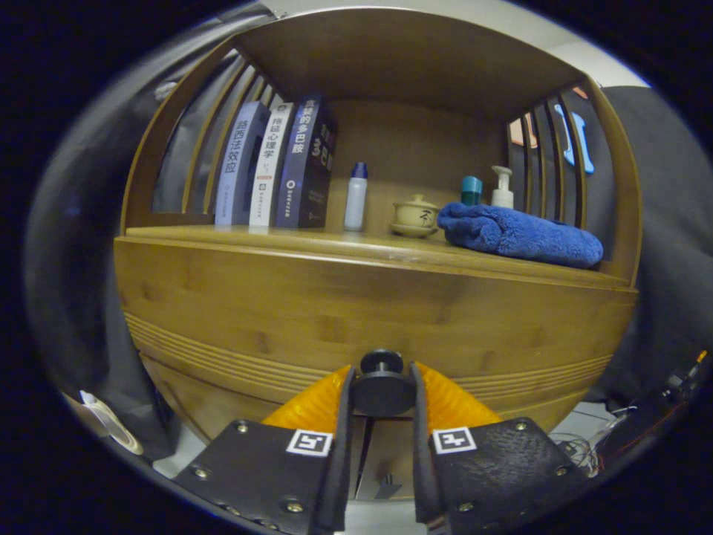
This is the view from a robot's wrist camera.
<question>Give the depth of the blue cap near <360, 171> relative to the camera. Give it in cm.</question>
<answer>39.1 centimetres</answer>
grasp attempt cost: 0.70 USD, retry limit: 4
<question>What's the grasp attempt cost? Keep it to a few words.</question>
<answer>0.70 USD</answer>
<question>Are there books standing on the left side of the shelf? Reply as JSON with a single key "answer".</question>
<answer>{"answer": "yes"}</answer>
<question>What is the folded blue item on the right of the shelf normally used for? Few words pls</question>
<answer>drying or wiping things</answer>
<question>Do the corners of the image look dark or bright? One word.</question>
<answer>Dark</answer>
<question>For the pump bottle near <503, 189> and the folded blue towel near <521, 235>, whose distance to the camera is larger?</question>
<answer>The pump bottle</answer>
